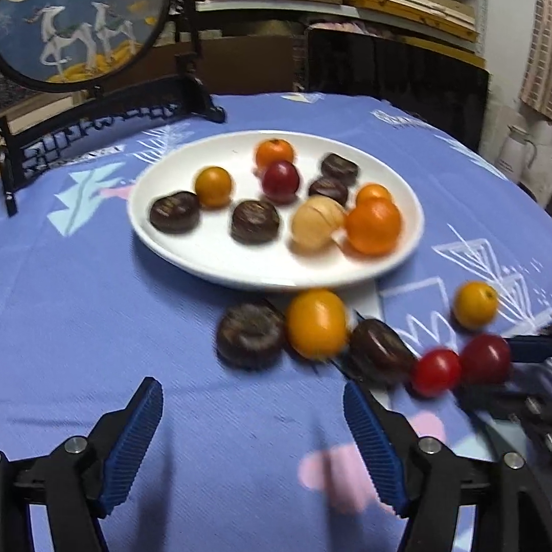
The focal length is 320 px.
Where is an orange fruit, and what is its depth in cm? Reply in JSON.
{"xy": [314, 319], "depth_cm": 16.6}
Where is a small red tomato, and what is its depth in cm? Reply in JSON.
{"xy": [436, 372], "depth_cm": 14.7}
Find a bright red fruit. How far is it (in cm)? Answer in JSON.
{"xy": [280, 178], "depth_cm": 25.6}
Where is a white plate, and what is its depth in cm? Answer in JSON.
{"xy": [206, 252], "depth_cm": 23.3}
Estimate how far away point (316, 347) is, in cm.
16.5
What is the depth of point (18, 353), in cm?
18.3
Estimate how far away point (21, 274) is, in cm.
24.0
